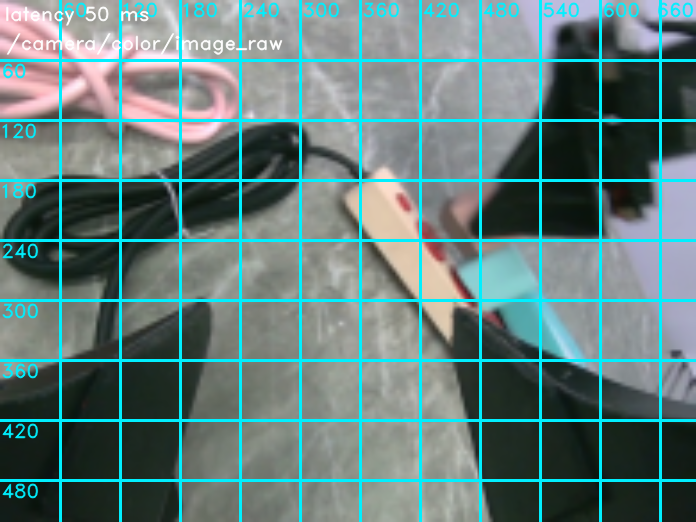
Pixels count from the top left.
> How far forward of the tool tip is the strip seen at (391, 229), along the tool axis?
12.7cm
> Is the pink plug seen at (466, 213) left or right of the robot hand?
Right
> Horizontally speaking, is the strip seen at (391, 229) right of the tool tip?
Yes
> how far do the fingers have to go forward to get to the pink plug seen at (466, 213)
12.4cm
